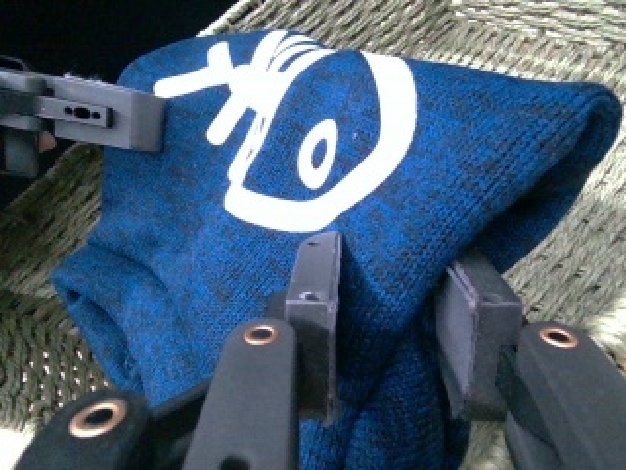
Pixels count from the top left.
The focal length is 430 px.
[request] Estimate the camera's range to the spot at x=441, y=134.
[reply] 8.7 centimeters.
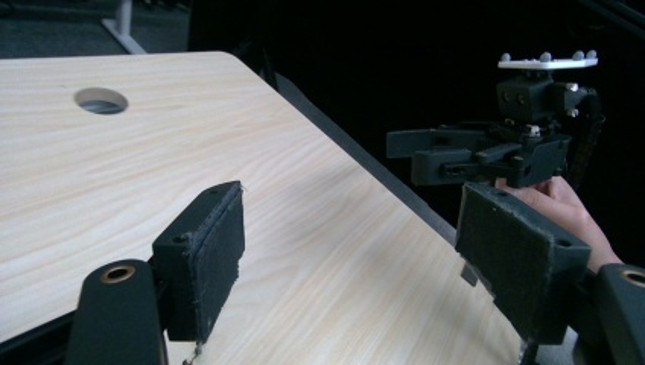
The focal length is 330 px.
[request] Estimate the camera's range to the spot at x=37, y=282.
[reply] 22.3 centimeters.
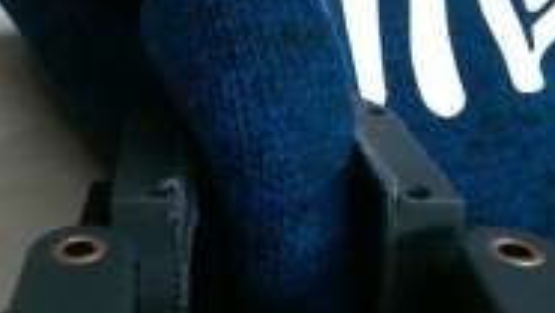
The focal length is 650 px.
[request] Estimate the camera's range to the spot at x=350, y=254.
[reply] 8.6 centimeters.
